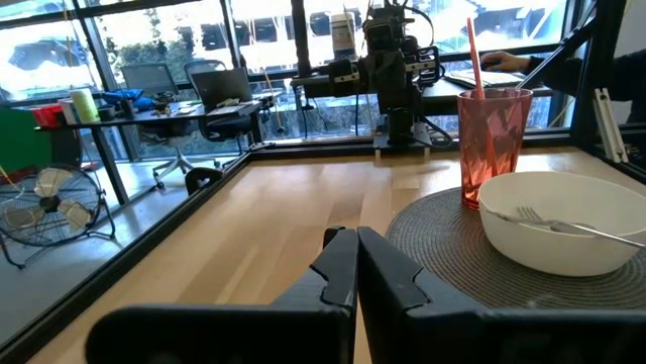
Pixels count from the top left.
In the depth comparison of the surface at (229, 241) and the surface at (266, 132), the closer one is the surface at (229, 241).
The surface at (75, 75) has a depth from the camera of 3.74 meters.
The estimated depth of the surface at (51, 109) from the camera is 2.77 meters.
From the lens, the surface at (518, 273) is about 0.34 meters away.
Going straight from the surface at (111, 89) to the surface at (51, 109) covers 1.13 meters.
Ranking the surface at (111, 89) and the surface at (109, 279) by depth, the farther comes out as the surface at (111, 89).
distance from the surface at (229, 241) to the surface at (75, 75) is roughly 4.48 meters
